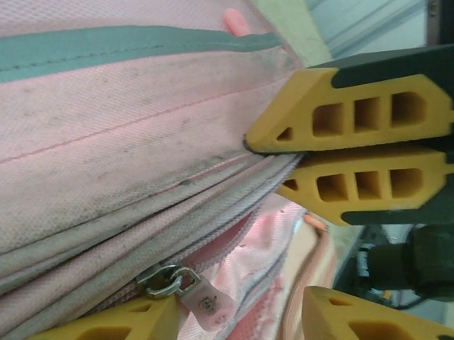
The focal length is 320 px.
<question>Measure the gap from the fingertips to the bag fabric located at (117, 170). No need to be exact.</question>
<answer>5 centimetres</answer>
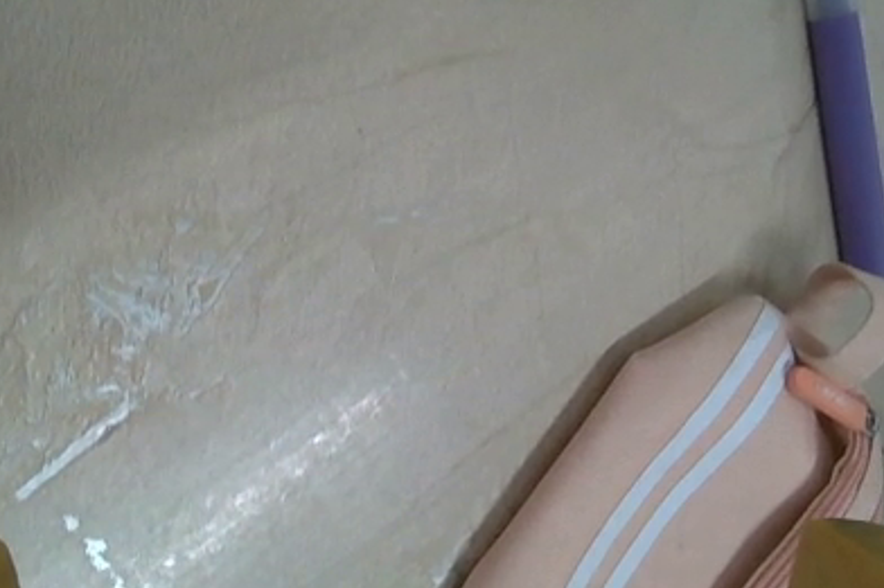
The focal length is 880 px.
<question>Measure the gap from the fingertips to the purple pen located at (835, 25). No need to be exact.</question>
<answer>27 centimetres</answer>
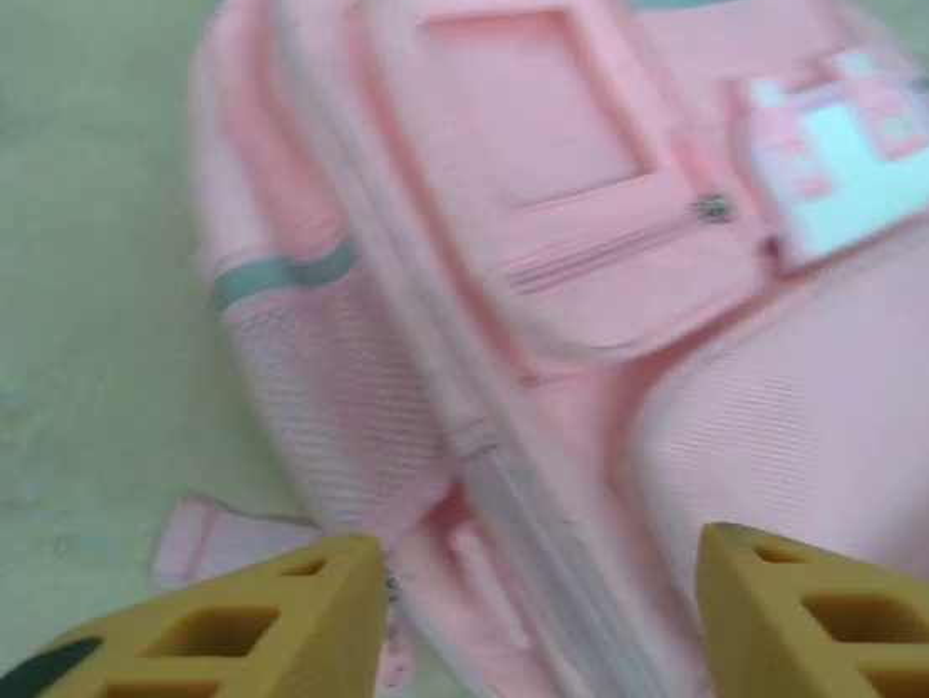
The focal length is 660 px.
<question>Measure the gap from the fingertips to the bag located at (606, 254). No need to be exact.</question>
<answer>13 centimetres</answer>
